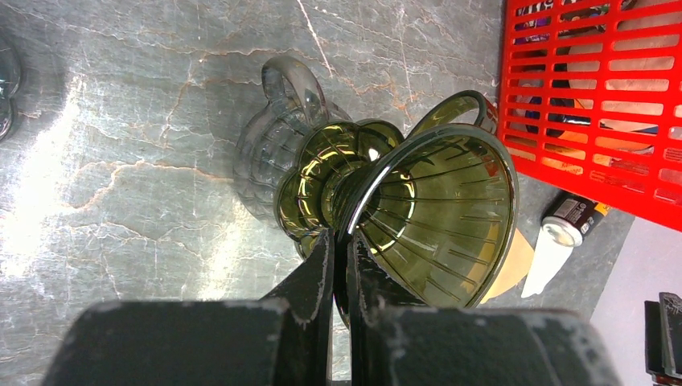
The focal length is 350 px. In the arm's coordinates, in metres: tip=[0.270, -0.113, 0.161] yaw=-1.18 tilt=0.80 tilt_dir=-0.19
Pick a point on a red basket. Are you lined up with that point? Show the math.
Red basket: at (590, 100)
Spot straight below the gripper: (307, 215)
Offset right in the picture: about 0.282 m
Offset up in the picture: about 0.062 m
Picture right, in the arm's axes = (cos(yaw), sin(yaw)) = (cos(-1.18), sin(-1.18)) = (0.381, -0.925)
Picture up, in the arm's axes = (-sin(yaw), cos(yaw)) = (0.925, 0.381)
Move = offset right * picture right + offset up * picture up = 0.282 * (0.381, -0.925) + 0.062 * (0.925, 0.381) = (0.165, -0.237) m
Goal = tip + move = (0.270, -0.113) + (0.165, -0.237) = (0.435, -0.350) m
Distance to move = sqrt(0.165^2 + (-0.237)^2) = 0.289 m
Lined up (within 0.02 m)? 0.289 >= 0.02, so no
